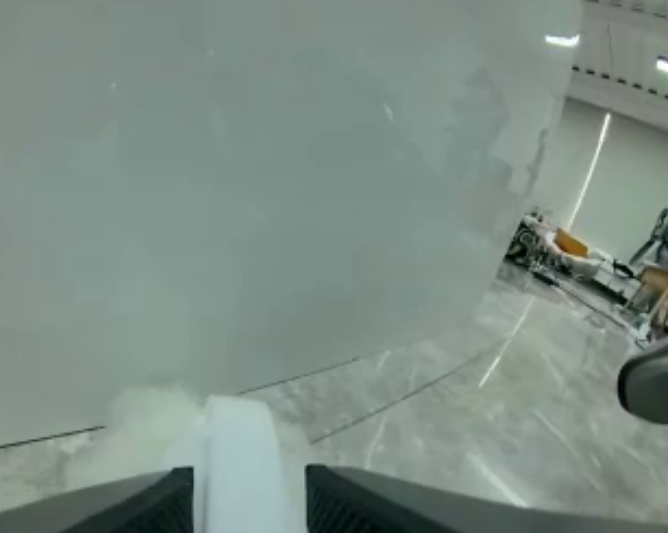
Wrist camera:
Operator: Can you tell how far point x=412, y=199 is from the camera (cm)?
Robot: approx. 26.2 centimetres
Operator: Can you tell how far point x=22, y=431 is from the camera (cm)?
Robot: approx. 10.4 centimetres
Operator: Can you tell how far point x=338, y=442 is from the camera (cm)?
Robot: approx. 22.6 centimetres
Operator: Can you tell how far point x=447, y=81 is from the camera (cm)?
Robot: approx. 23.3 centimetres
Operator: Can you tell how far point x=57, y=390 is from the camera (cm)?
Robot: approx. 11.4 centimetres
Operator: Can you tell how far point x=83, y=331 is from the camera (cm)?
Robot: approx. 11.6 centimetres
